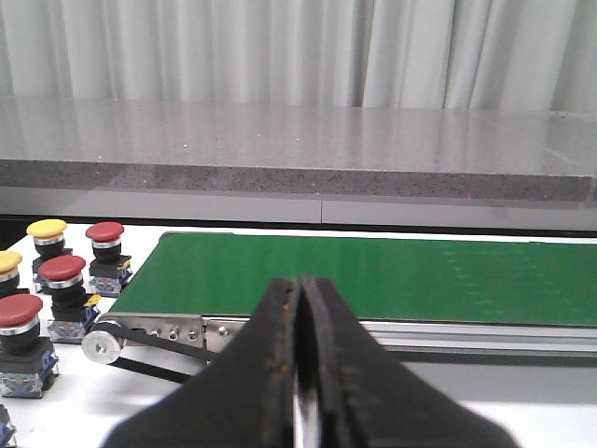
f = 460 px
**Checking: how far is pixel (40,63) from my camera right now? Don't use digits.**
one hundred nineteen centimetres

**What distance separates the yellow button at (47,229) from the camera? Don't use digits.**
forty-eight centimetres

**Which is at a greater distance from the camera, the drive pulley at (101,346) or pixel (143,49)?**
pixel (143,49)

**Measured from the camera, is pixel (479,104) farther than pixel (68,259)? Return a boolean.**
true

**How far does pixel (559,82) lie from the point of view of this shot? Don't use digits.**
one hundred twenty-three centimetres

**What distance separates pixel (98,370) from the camera? Don't use digits.**
thirty-nine centimetres

**camera to pixel (381,399) distance pls
Don't use digits.**
seven centimetres

